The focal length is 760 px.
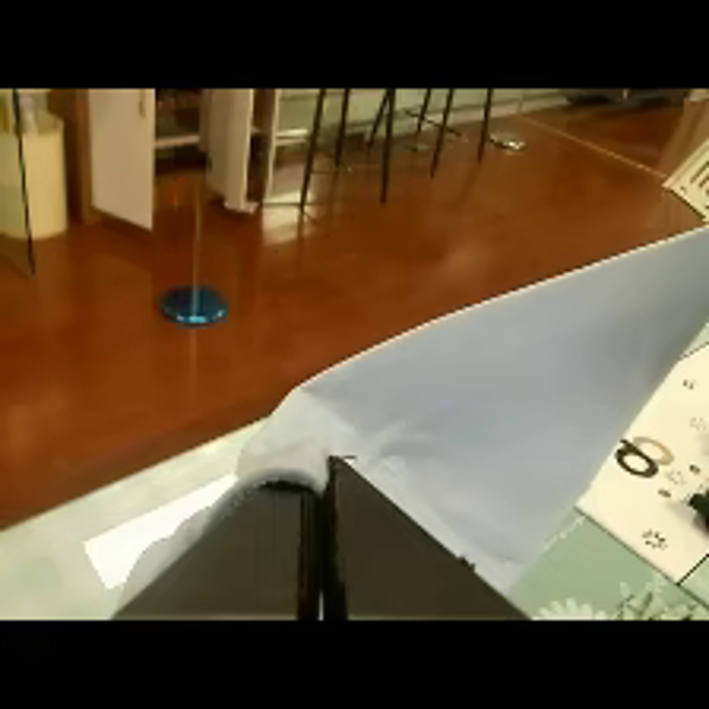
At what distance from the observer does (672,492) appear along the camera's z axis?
3.747ft

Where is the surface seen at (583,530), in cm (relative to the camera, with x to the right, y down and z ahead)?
(34.1, 22.0, 102.1)

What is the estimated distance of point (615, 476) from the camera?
3.779ft

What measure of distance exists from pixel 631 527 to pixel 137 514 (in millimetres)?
669

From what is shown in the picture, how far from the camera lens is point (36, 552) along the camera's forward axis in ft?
2.802

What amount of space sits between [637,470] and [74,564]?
830 millimetres

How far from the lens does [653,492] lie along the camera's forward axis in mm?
1135

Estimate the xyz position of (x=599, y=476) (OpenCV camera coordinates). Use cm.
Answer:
(40.5, 16.5, 114.3)

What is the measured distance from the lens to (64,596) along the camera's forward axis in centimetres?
81.6

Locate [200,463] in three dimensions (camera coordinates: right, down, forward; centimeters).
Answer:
(-17.0, 12.8, 100.0)

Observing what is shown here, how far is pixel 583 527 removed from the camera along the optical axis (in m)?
1.025

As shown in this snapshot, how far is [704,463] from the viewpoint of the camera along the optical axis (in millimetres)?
1214

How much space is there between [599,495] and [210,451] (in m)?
0.566

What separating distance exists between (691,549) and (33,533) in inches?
33.50

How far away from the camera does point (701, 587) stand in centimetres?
96.7

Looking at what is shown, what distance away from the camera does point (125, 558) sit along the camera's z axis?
0.865 meters

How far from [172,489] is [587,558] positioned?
0.538 meters

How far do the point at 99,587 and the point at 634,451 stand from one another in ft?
2.743
